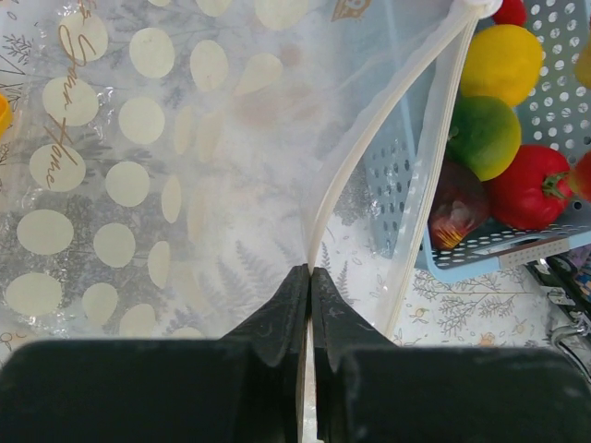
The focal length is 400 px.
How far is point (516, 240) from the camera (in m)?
0.349
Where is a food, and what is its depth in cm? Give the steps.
Location: (529, 193)
Edges: (500, 221), (563, 156)
Size in pixels = √((563 − 500)² + (221 − 156)²) = 91 px
Real size ≈ 7.9 cm
Distance from the camera = focal length × real size / size in pixels = 400 × 7.9 / 91 = 34.7 cm
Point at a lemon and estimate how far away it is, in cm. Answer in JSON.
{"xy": [501, 68], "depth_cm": 32.3}
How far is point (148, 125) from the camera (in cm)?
29.2
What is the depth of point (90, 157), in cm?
27.8
